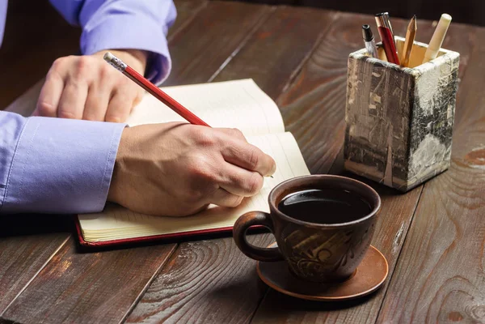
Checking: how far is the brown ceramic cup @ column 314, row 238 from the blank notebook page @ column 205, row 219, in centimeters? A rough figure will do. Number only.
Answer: 15
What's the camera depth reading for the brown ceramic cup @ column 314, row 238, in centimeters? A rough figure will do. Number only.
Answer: 70
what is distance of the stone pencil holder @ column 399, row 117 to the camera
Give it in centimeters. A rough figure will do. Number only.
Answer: 84
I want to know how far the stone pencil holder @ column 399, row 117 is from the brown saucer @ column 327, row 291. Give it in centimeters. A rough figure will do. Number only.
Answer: 19
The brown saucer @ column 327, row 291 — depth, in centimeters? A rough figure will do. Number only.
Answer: 72
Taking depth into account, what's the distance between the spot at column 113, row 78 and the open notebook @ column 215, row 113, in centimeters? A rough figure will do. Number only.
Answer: 10
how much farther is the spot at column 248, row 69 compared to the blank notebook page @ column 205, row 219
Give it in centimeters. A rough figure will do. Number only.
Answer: 30
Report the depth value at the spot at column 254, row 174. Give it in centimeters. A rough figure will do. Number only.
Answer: 84
